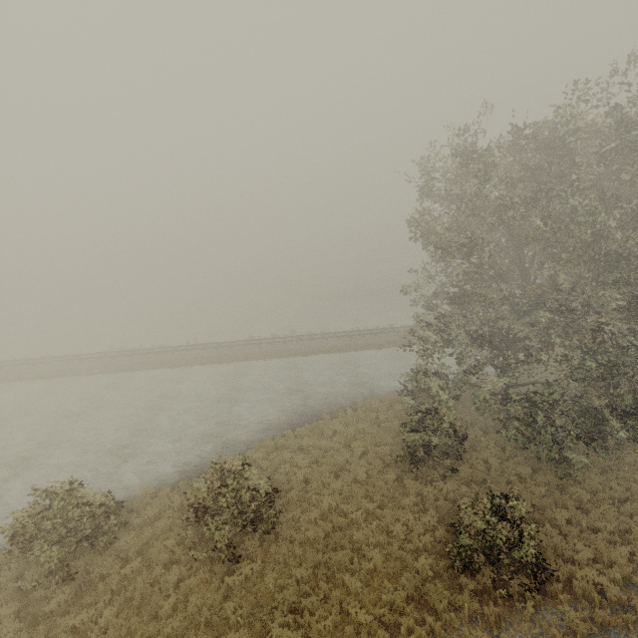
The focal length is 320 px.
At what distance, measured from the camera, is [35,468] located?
1678 cm

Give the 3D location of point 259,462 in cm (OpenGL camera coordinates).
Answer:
(-285, -688, -1534)

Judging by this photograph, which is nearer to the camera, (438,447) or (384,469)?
(438,447)

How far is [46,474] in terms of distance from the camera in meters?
16.3

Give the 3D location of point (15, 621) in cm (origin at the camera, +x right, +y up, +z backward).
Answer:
(-866, -863, -910)

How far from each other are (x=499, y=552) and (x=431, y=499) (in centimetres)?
333

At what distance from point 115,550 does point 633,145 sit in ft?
73.6

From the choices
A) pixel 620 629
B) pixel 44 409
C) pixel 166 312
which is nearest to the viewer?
pixel 620 629

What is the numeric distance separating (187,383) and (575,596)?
25739 millimetres

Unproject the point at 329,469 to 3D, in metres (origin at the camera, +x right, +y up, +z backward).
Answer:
(0.49, -7.04, -14.96)

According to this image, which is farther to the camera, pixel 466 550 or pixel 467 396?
pixel 467 396

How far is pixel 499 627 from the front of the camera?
28.1ft

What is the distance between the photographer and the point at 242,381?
87.5ft

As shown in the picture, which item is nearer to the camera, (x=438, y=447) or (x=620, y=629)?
(x=620, y=629)

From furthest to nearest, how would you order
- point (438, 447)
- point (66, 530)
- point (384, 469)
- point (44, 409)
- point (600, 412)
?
point (44, 409)
point (384, 469)
point (438, 447)
point (600, 412)
point (66, 530)

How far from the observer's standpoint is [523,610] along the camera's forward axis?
28.6 ft

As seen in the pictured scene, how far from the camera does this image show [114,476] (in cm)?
1580

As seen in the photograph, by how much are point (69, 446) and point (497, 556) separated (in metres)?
21.9

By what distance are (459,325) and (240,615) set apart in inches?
511

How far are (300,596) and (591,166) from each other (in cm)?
1748

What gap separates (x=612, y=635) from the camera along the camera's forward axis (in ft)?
27.1

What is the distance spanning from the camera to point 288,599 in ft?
31.1

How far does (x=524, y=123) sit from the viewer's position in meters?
11.9
